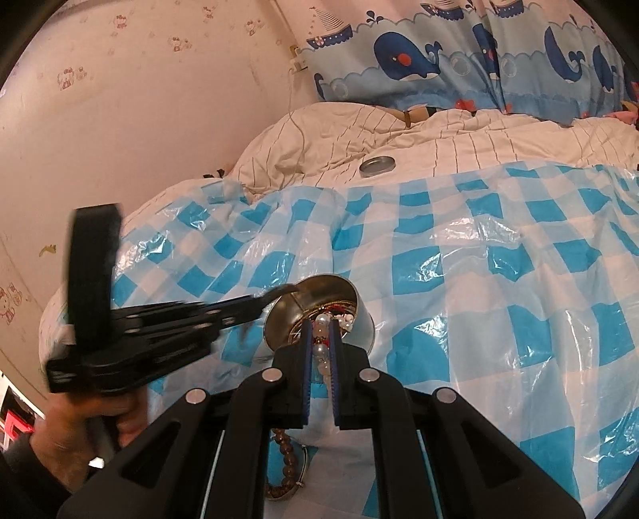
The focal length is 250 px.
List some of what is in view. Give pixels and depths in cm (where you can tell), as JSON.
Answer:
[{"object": "striped cream duvet", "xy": [459, 132], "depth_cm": 58.1}, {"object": "whale-print curtain", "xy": [439, 52]}, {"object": "brown bead bracelet", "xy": [286, 467]}]

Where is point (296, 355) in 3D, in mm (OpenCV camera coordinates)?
(-10, 34, 91)

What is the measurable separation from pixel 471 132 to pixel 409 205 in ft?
1.32

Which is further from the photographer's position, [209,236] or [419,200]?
[209,236]

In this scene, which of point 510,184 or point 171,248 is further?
point 171,248

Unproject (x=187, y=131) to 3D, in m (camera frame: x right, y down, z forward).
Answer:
(-0.517, -0.529, 0.742)

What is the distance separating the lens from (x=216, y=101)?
817mm

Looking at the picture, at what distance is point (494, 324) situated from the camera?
152mm

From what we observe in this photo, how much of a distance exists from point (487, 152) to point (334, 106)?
0.68 m

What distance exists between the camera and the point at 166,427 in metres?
0.05

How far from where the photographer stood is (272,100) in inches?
40.56

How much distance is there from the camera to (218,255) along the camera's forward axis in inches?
18.46

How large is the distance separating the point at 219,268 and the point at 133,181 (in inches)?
21.24

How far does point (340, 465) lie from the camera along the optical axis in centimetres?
13.7

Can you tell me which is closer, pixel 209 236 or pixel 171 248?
pixel 171 248

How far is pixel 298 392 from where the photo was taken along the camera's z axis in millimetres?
73

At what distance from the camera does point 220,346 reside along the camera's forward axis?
0.947ft

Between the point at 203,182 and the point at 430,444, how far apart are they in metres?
0.65
